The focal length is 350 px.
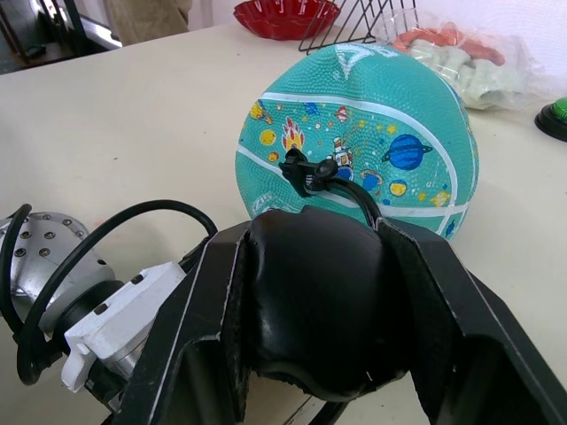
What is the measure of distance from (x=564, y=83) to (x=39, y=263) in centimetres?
73.4

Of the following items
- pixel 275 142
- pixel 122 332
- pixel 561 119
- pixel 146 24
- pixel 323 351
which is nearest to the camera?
pixel 323 351

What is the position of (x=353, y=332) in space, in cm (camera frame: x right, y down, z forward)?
(1.3, 2.3, 6.6)

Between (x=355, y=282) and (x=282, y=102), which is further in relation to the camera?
(x=282, y=102)

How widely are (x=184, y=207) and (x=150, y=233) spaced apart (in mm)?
137

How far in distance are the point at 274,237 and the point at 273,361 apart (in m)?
0.026

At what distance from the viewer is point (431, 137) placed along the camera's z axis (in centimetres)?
21.3

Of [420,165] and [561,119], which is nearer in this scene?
[420,165]

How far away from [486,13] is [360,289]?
0.819 meters

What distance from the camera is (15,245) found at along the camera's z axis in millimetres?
202

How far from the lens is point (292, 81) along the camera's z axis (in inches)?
9.47

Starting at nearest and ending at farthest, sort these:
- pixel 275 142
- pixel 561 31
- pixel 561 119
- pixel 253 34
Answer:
pixel 275 142, pixel 561 119, pixel 561 31, pixel 253 34

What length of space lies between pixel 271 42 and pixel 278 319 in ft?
2.531

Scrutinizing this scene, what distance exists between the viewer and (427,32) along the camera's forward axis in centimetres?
58.4

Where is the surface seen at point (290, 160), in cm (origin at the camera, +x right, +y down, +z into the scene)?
(0.5, -3.3, 22.3)

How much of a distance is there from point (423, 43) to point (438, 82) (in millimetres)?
409

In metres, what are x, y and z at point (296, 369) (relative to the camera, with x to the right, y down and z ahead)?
(0.003, 0.029, 0.065)

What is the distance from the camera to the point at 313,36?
74.8 cm

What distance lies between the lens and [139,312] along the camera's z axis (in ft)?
0.540

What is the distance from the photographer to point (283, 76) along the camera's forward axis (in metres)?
0.249

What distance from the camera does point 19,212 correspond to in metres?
0.207

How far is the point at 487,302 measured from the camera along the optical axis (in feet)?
0.199
